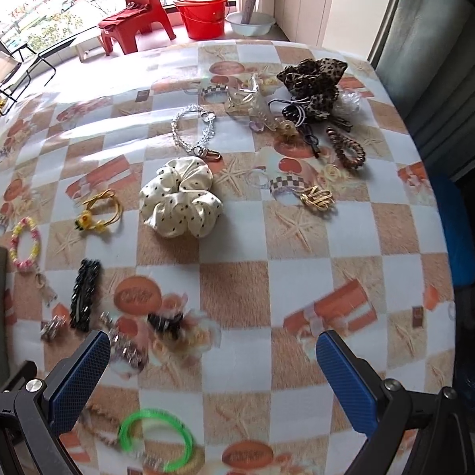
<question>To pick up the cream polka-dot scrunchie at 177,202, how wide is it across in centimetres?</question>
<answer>7.3 cm</answer>
